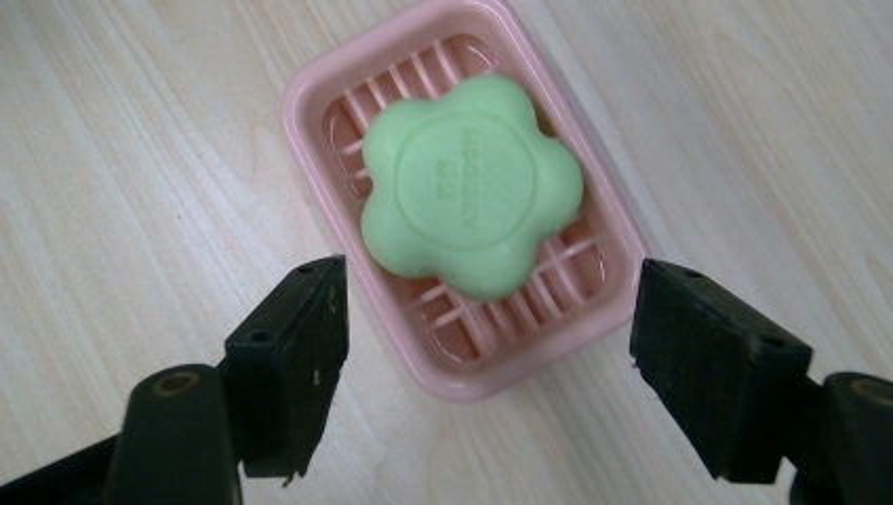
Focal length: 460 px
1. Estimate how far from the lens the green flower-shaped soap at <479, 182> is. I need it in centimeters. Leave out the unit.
12.5
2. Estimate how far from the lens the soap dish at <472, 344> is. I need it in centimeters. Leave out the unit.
15.2
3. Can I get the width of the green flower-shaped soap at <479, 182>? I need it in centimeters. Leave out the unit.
5.9
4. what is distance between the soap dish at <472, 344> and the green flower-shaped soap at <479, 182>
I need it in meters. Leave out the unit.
0.056
